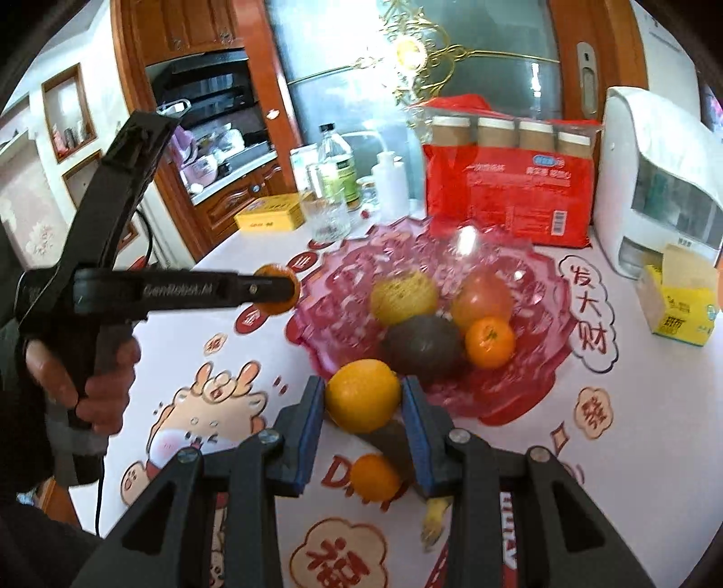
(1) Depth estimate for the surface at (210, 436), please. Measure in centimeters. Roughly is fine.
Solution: 25 centimeters.
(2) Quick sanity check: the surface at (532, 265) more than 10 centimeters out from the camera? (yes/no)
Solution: Yes.
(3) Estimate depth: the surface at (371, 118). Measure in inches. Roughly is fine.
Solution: 20 inches.
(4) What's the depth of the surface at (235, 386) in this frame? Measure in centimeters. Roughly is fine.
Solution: 29 centimeters.
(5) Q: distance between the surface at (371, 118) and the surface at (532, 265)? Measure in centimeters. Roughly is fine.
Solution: 47 centimeters.
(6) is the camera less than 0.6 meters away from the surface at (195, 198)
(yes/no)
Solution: No.
